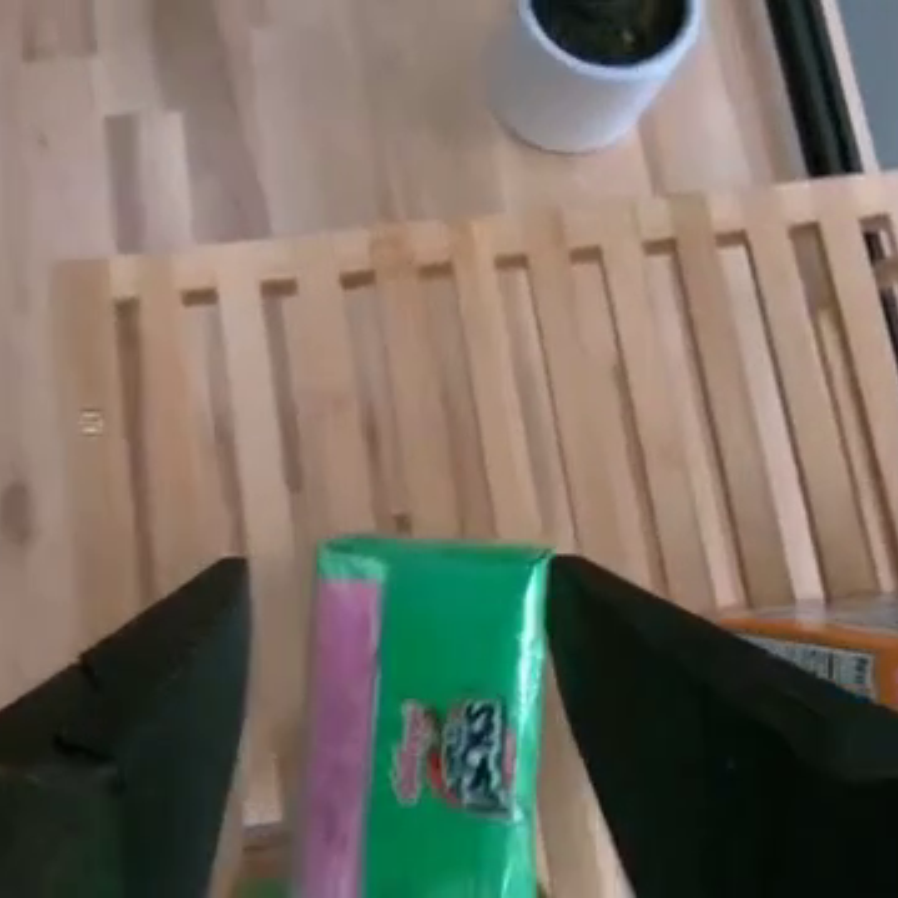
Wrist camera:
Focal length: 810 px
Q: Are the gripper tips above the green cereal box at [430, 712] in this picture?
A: yes
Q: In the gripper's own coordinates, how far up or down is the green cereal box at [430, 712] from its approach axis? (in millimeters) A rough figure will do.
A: 34 millimetres down
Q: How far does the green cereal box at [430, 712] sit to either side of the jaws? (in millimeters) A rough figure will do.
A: 6 millimetres right
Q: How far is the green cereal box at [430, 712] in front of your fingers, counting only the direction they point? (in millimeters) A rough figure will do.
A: 16 millimetres
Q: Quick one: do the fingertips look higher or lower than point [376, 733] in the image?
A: higher
